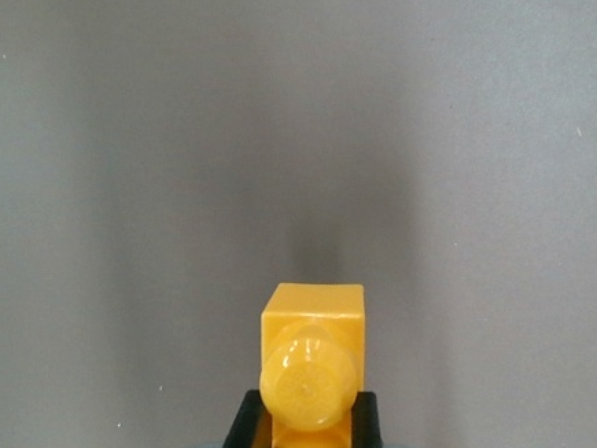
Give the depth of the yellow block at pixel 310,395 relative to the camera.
13.6 cm

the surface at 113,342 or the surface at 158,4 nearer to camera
The surface at 158,4

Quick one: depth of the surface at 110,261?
42.9 cm

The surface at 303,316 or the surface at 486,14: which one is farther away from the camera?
The surface at 486,14

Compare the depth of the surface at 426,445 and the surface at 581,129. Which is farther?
The surface at 426,445

